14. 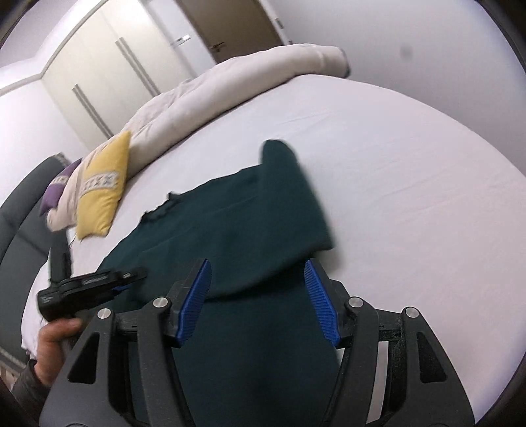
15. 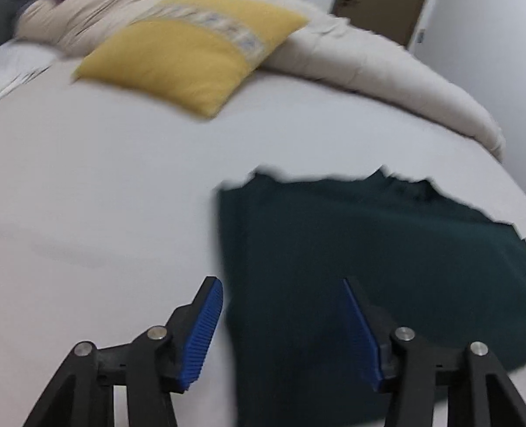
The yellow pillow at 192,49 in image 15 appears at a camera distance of 0.404 m.
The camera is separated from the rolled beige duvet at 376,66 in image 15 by 0.587 m.
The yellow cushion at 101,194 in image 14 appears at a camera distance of 0.595 m.
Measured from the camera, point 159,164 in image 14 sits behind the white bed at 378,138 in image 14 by 0.429 m.
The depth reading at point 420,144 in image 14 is 0.207 m.
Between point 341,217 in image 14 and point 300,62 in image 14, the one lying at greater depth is point 300,62 in image 14.
